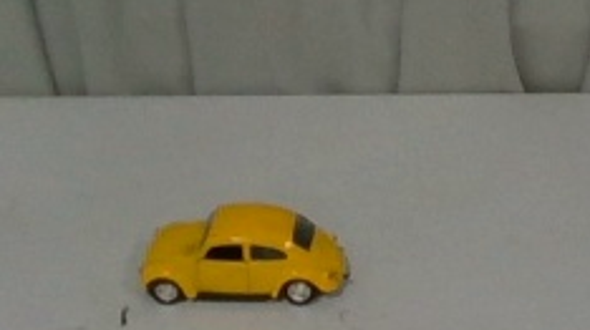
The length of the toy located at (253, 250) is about 0.099 meters.
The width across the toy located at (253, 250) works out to 0.048 meters.
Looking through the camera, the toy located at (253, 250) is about 0.485 meters away.
